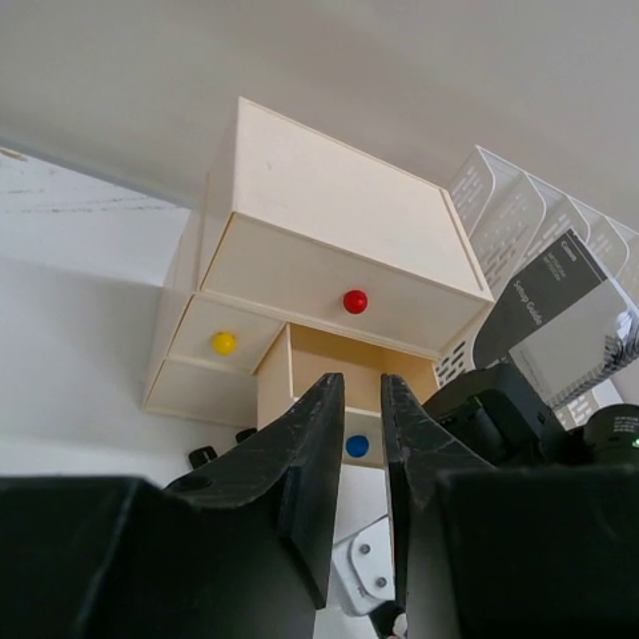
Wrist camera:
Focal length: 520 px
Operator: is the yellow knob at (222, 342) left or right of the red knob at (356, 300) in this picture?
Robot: left
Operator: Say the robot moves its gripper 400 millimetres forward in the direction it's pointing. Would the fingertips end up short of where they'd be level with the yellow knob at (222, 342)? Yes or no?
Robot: no
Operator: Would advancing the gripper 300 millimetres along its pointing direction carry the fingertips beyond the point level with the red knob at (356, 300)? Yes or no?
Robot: yes
